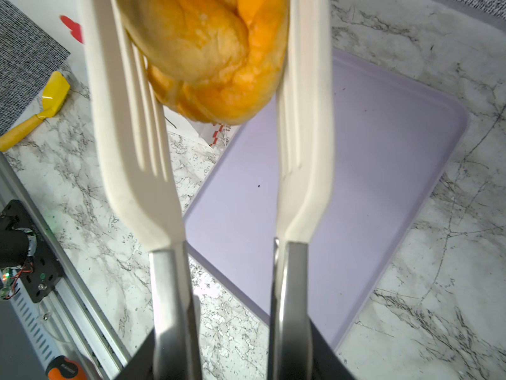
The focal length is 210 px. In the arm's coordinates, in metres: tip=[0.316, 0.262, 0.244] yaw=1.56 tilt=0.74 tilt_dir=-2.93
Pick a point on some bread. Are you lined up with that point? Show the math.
Bread: at (214, 63)
Going straight down, the gripper lands at: (269, 262)
Error right in the image ≈ 0.001 m
Error up in the image ≈ 0.079 m
Image right, in the arm's axes = (cos(yaw), sin(yaw)) = (cos(1.56), sin(1.56)) = (0.011, 1.000)
Image up, in the arm's axes = (-sin(yaw), cos(yaw)) = (-1.000, 0.011)
Move = error right × image right + error up × image up = 0.001 × (0.011, 1.000) + 0.079 × (-1.000, 0.011) = (-0.079, 0.002) m
Goal = tip + move = (0.316, 0.262) + (-0.079, 0.002) = (0.237, 0.264) m
Distance to move = √((-0.079)² + 0.002²) = 0.079 m
Lined up (within 0.02 m)? 0.079 ≥ 0.02, so no
